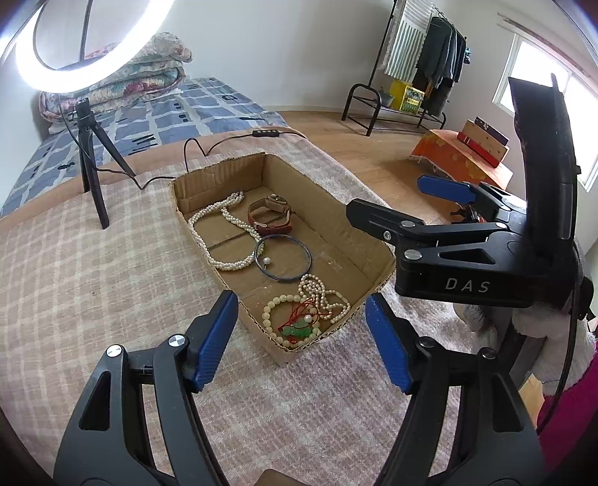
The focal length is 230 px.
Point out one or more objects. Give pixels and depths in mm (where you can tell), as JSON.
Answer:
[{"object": "green pendant", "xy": [295, 331], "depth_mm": 220}, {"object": "long pearl necklace", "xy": [221, 228]}, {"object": "open cardboard box", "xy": [336, 209], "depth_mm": 296}, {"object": "orange-covered stool", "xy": [460, 157], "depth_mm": 1174}, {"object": "brown-strap watch", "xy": [271, 217], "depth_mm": 331}, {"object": "dark bangle", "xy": [283, 258]}]

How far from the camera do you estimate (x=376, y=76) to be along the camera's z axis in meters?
1.637

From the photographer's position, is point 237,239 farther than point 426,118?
No

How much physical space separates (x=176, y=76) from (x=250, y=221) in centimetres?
95.0

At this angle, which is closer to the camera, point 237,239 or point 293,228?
point 237,239

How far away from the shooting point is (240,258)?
0.273 metres

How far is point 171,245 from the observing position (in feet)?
0.880

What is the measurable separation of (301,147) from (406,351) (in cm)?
50.4

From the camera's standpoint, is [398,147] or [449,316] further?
[398,147]

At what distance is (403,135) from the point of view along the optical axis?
6.431ft

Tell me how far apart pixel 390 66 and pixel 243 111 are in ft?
4.793

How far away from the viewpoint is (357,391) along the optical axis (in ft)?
0.630

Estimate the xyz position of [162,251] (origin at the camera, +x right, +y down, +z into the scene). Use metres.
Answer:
(-0.177, 0.020, 0.259)

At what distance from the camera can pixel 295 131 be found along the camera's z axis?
0.593 meters

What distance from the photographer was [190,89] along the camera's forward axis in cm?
90.1

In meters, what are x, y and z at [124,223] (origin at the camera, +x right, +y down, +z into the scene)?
(-0.264, -0.019, 0.273)

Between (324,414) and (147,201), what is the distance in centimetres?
38.0

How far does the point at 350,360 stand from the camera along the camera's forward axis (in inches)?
8.57
